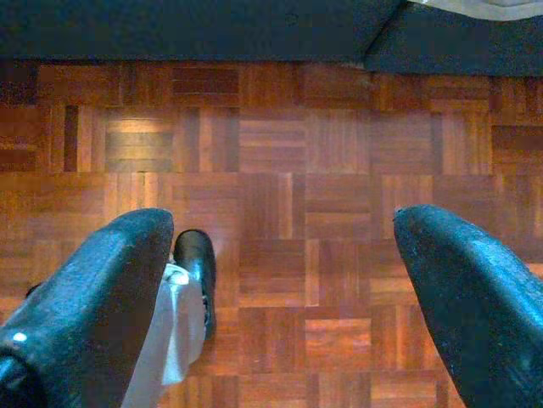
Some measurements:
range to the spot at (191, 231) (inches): 25.5
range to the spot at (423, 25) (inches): 20.1
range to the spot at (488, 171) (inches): 28.1
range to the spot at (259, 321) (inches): 26.4
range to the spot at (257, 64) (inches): 26.4
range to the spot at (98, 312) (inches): 2.4
